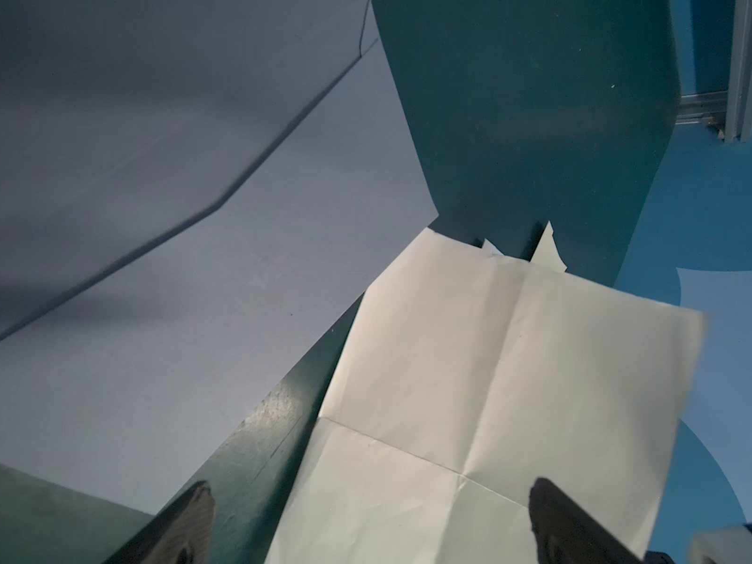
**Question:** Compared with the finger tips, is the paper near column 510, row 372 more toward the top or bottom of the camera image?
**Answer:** Top.

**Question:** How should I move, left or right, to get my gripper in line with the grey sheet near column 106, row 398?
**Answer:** Left.

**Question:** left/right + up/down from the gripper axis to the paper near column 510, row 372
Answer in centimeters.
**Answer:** Right by 8.1cm, down by 3.0cm.

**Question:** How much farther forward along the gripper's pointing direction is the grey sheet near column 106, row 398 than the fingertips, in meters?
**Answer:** 0.033m.

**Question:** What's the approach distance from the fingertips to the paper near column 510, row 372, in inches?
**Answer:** 3.4in.

